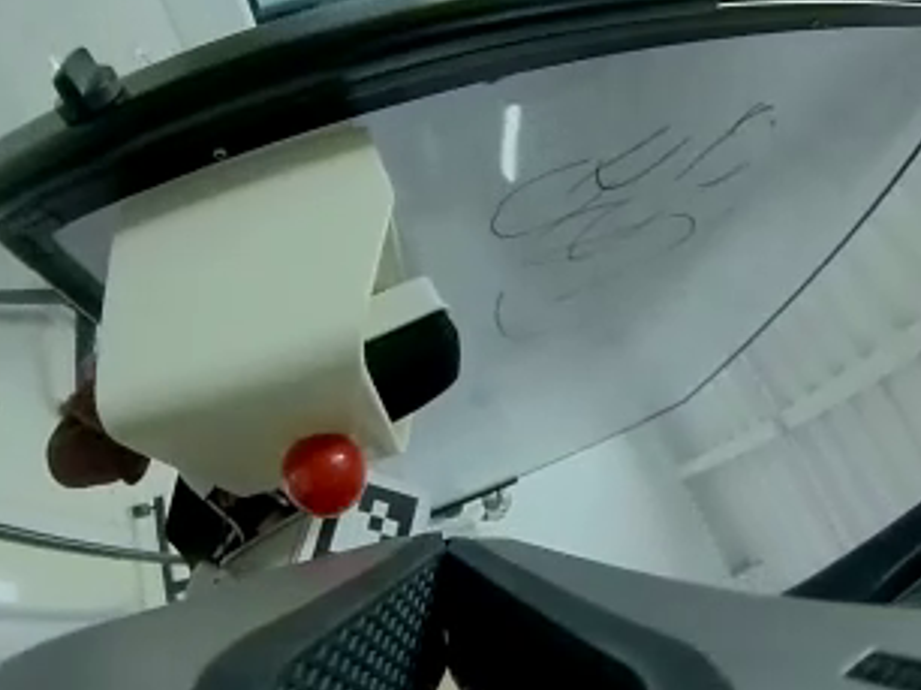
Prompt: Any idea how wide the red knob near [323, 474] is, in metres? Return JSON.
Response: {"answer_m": 0.029}

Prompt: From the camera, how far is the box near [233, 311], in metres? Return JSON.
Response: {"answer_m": 0.127}

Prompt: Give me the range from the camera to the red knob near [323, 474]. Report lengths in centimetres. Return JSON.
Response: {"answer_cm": 14.9}

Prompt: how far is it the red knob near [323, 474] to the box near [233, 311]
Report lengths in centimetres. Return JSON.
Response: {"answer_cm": 6.4}

